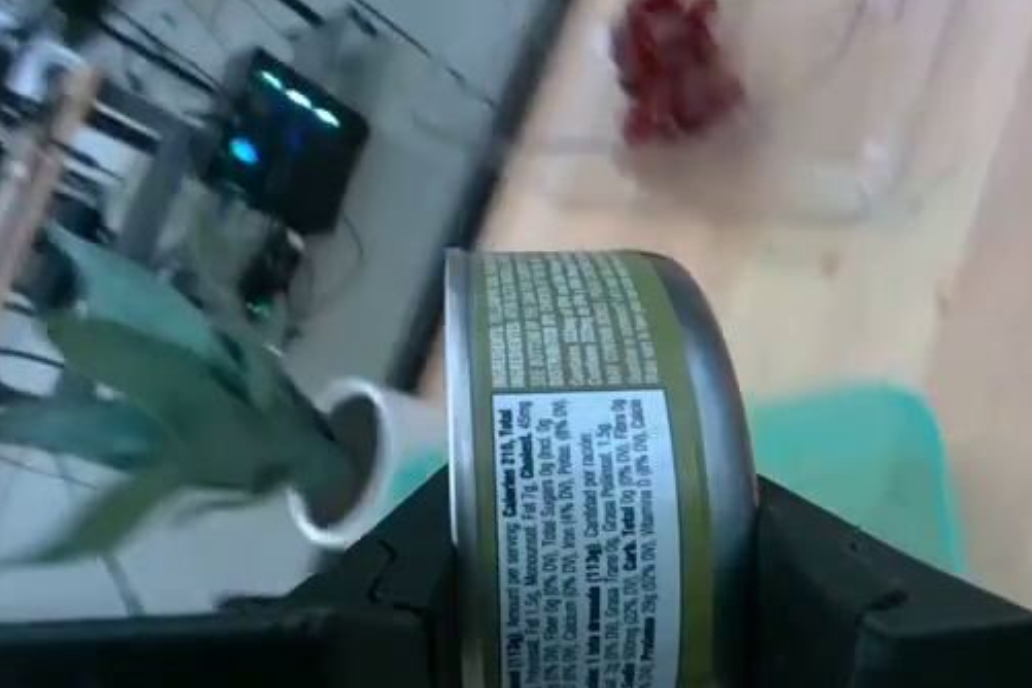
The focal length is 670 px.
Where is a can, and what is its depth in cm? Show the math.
Location: (604, 485)
Edges: (452, 486), (757, 486)
Apparent span = 757 - 452 = 305 px
Real span ~ 3.6 cm
Depth = focal length * real span / apparent span = 670 * 3.6 / 305 = 7.9 cm
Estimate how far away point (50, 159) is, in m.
2.03
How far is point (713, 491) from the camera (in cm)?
7.7
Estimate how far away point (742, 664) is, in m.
0.08
